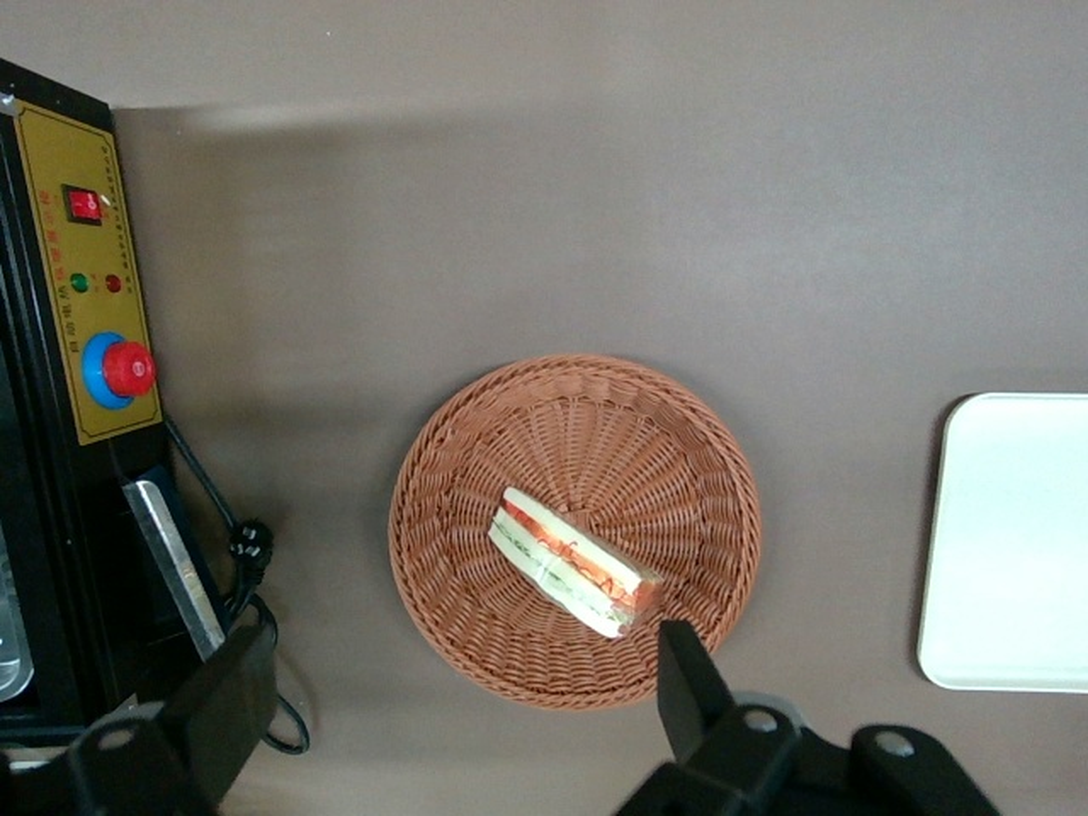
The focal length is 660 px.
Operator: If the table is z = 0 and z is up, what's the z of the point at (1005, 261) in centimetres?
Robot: The point at (1005, 261) is 0.0 cm above the table.
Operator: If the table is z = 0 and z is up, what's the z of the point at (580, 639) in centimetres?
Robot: Measured up from the table, the point at (580, 639) is at 1.8 cm.
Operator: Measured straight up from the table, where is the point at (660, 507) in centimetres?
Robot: Measured up from the table, the point at (660, 507) is at 1.5 cm.
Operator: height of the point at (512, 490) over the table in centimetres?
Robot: Measured up from the table, the point at (512, 490) is at 3.6 cm.
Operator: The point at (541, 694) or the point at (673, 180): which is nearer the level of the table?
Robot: Of the point at (541, 694) and the point at (673, 180), the point at (673, 180) is lower.
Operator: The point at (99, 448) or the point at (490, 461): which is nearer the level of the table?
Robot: The one that's lower is the point at (490, 461).
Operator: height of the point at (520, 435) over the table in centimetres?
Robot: Measured up from the table, the point at (520, 435) is at 1.5 cm.
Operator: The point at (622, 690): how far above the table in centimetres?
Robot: The point at (622, 690) is 5.5 cm above the table.
